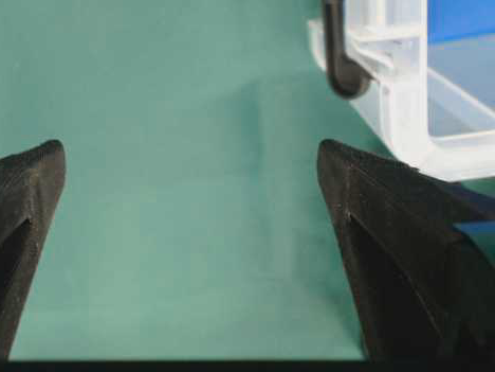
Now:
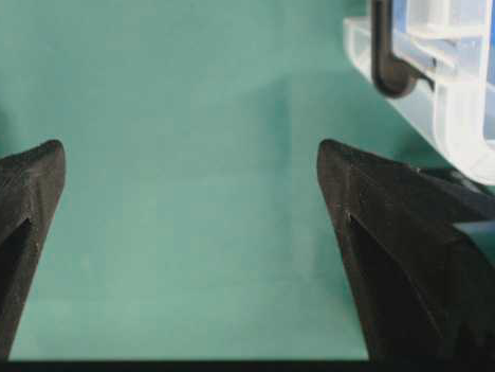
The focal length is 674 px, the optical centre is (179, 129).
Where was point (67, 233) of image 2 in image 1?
[48, 244]
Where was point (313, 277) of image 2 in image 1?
[294, 277]
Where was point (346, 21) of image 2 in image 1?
[309, 24]
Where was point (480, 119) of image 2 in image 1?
[424, 117]
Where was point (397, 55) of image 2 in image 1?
[349, 56]
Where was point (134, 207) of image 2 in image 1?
[113, 215]
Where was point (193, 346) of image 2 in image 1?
[179, 350]
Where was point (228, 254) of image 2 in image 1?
[209, 258]
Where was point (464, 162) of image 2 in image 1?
[414, 161]
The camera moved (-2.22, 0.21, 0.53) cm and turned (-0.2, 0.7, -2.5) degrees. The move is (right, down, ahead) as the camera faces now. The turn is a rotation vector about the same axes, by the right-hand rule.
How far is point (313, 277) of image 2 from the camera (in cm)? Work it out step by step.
Same point in image 1: (294, 277)
Lens distortion: small
With the camera's turn undone = (294, 277) rotated by (0.2, -0.7, 2.5) degrees = (279, 279)
Shift in x = 279 - 313 = -34 px
Pixels from centre = 279 - 179 = 100 px
Depth = (focal length × move right - pixels from centre × move ahead) / shift = (674 × (-2.22) - 100 × 0.53) / (-34) = (-1496.28 - 53) / (-34) = -1549.28 / (-34) = 45.6 cm
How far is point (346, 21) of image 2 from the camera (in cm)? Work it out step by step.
Same point in image 1: (309, 24)
Lens distortion: small
With the camera's turn undone = (309, 24) rotated by (0.2, -0.7, 2.5) degrees = (305, 27)
Shift in x = 305 - 346 = -41 px
Pixels from centre = 305 - 179 = 126 px
Depth = (focal length × move right - pixels from centre × move ahead) / shift = (674 × (-2.22) - 126 × 0.53) / (-41) = (-1496.28 - 66.78) / (-41) = -1563.06 / (-41) = 38.1 cm
